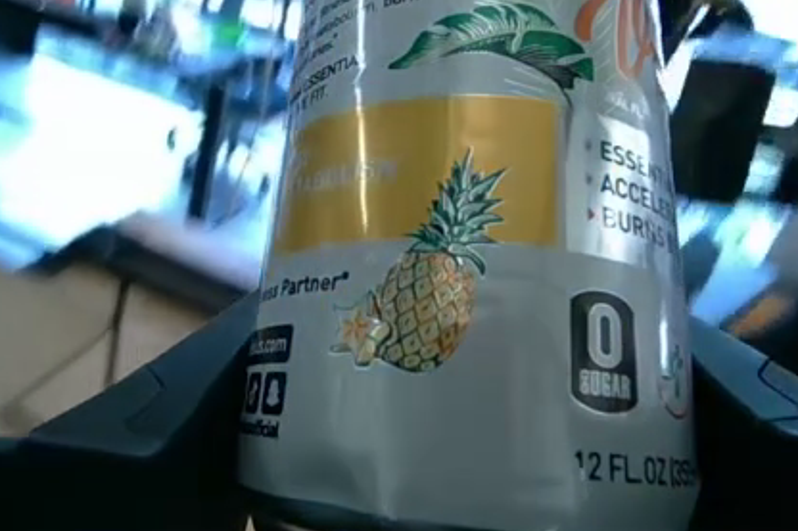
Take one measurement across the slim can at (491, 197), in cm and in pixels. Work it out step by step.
True size ≈ 5.0 cm
Edges: (281, 197), (672, 197)
Size in the image = 672 − 281 = 391 px
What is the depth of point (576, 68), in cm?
7.6
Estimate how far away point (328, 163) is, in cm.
7.8
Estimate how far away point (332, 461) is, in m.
0.064
